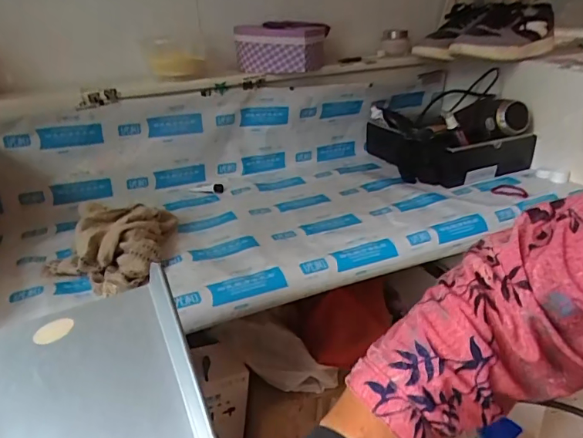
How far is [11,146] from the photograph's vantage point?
762mm

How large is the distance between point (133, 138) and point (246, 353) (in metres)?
0.447

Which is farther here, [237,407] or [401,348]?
[237,407]

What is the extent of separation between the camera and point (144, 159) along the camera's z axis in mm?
877

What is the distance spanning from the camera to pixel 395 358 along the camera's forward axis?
27.3 centimetres

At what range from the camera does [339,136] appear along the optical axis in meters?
1.046

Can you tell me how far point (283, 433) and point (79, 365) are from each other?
0.665m

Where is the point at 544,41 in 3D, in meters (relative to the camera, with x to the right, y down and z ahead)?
(0.519, -0.366, 0.950)

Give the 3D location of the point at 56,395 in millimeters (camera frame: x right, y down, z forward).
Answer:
(-191, 144, 375)

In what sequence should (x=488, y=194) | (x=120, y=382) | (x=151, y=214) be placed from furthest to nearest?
(x=488, y=194), (x=151, y=214), (x=120, y=382)

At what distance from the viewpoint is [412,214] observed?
0.777m

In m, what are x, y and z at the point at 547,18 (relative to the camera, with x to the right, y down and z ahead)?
(0.530, -0.413, 0.954)

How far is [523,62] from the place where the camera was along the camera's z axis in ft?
2.980

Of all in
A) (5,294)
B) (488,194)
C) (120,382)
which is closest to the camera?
(120,382)

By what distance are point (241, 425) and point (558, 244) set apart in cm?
83.4

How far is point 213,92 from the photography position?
2.863 ft

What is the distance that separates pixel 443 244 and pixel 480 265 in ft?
1.428

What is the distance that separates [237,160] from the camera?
3.125 ft

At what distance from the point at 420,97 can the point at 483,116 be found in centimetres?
22.8

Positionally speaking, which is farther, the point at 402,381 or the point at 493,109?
the point at 493,109

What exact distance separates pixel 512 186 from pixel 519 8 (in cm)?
35.1

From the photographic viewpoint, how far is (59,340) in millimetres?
408

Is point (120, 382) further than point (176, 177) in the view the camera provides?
No
